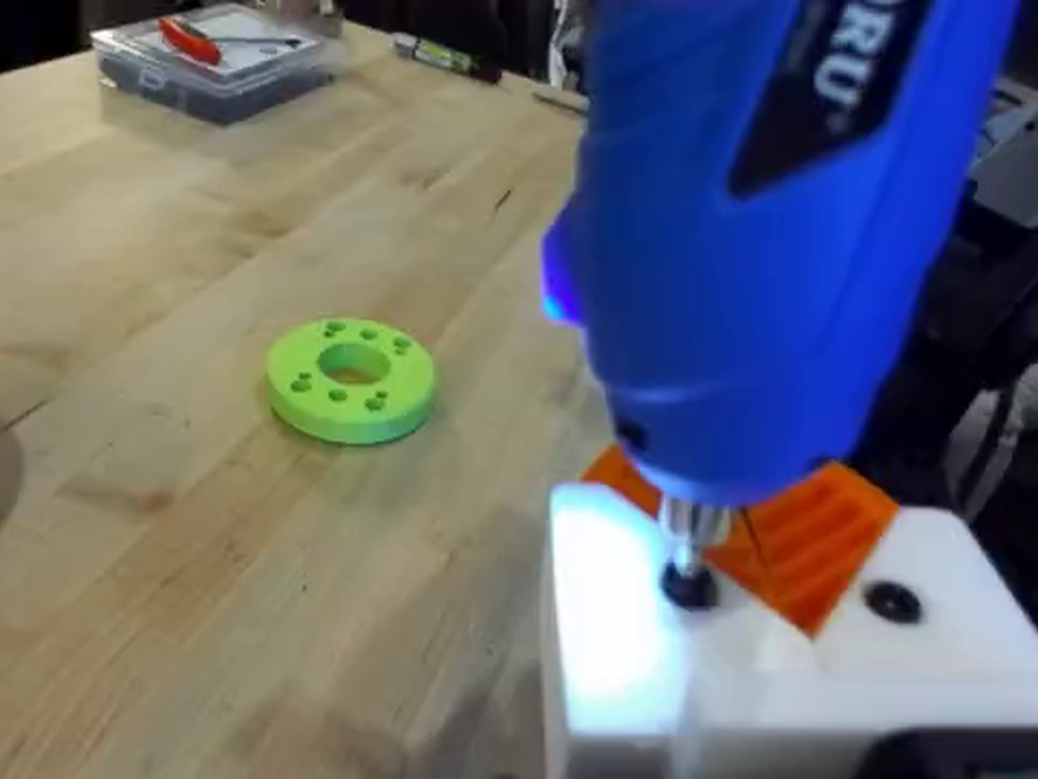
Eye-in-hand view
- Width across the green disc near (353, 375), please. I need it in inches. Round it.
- 3 inches
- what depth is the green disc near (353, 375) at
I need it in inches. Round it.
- 17 inches
